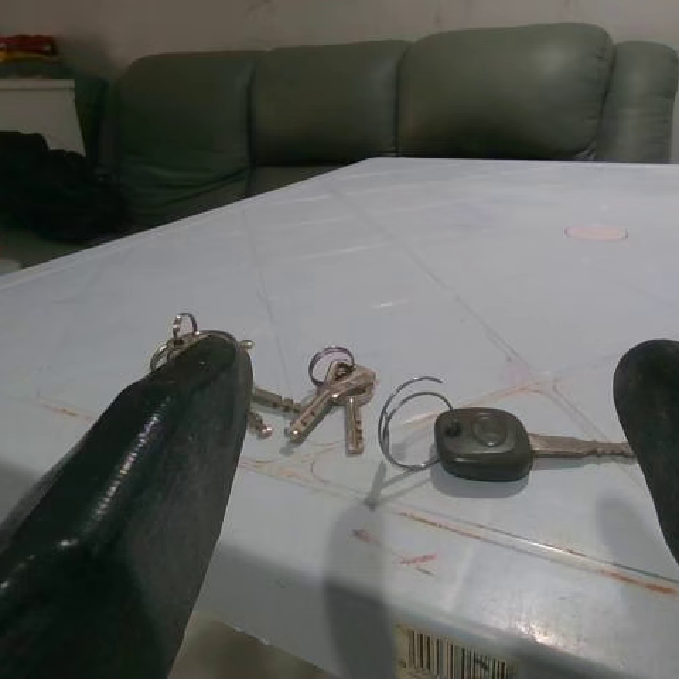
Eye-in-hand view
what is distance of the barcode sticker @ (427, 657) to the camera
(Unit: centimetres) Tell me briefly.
In camera coordinates, the barcode sticker @ (427, 657) has a depth of 15.0 cm.
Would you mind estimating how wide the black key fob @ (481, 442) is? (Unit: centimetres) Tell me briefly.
The breadth of the black key fob @ (481, 442) is about 3.2 cm.
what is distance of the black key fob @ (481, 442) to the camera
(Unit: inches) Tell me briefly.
Relative to the camera, the black key fob @ (481, 442) sits at a depth of 7.7 in.
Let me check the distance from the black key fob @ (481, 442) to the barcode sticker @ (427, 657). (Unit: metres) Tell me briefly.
As the crow flies, the black key fob @ (481, 442) to the barcode sticker @ (427, 657) is 0.069 m.
